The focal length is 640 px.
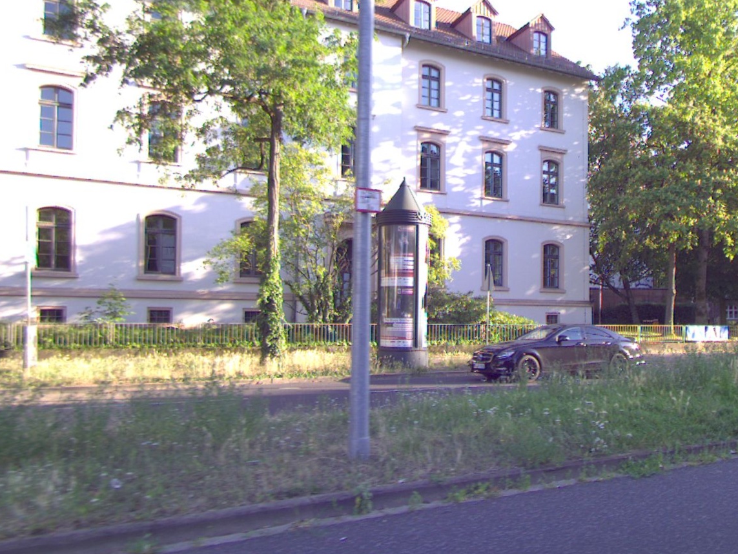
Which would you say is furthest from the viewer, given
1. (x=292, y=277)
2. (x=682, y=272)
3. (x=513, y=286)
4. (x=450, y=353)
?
(x=682, y=272)

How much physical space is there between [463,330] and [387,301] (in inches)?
249

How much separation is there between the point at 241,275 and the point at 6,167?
8.48 meters

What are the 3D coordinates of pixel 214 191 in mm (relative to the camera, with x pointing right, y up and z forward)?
(-5968, 3195, 25896)

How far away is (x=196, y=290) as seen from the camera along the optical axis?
25393mm

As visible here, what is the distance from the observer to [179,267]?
25.3 meters

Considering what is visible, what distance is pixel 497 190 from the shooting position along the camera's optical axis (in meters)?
31.0

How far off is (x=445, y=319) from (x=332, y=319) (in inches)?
168

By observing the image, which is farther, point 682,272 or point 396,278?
point 682,272

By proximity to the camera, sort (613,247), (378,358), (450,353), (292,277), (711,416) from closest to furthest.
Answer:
(711,416)
(378,358)
(450,353)
(292,277)
(613,247)

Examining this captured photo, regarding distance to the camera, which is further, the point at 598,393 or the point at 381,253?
the point at 381,253

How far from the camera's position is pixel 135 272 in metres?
24.7

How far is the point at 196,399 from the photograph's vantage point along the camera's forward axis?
668 cm

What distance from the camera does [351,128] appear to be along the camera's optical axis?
220 inches

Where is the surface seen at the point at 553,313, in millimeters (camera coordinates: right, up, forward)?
(9433, -1776, 31611)

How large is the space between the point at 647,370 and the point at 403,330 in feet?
34.1

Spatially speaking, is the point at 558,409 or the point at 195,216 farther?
the point at 195,216

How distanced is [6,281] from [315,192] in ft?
35.4

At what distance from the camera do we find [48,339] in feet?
65.2

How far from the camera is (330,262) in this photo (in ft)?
88.6

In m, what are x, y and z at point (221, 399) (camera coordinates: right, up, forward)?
(-1.33, -1.08, 6.00)

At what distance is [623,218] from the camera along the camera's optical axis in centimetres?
2696

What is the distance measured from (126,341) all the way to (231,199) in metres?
7.74
